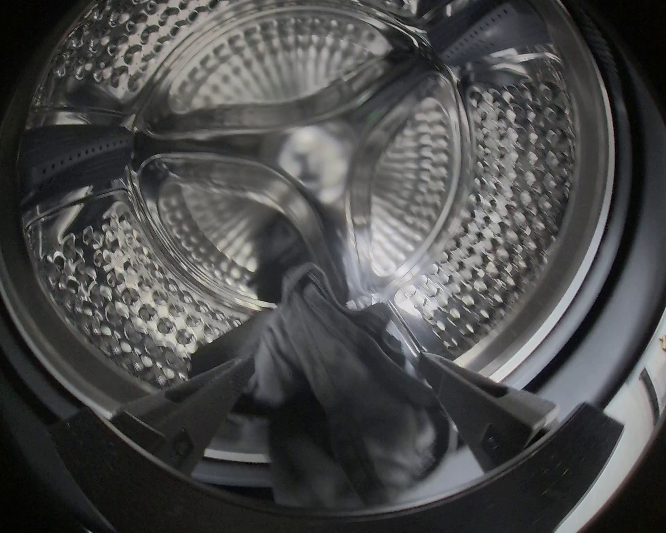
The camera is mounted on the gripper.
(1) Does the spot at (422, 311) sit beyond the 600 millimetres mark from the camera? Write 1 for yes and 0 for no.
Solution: 0
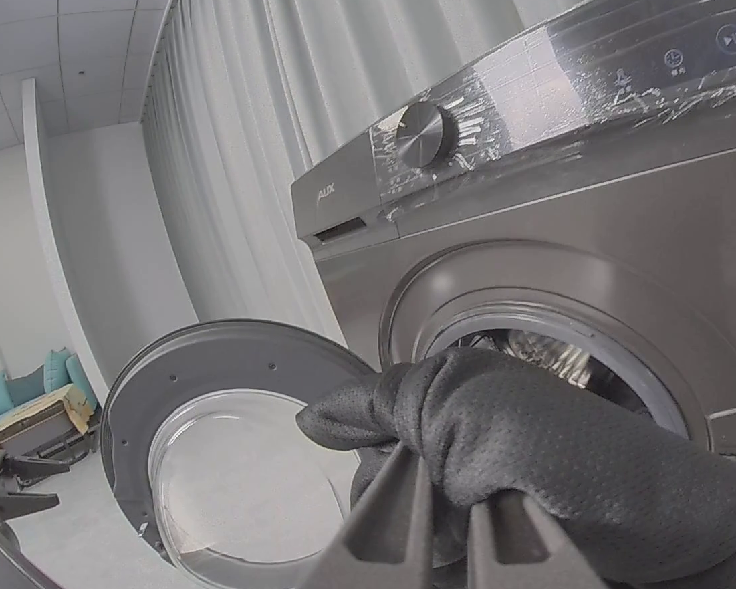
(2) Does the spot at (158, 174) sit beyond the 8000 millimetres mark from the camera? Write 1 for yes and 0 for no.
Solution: 0
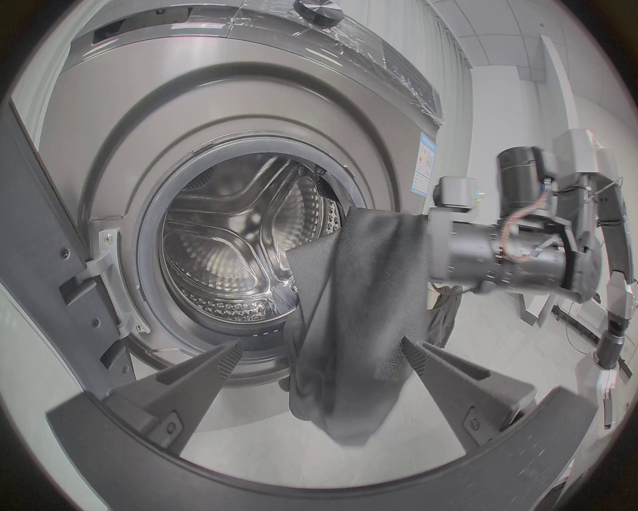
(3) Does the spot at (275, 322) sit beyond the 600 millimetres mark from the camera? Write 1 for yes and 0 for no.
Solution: 0
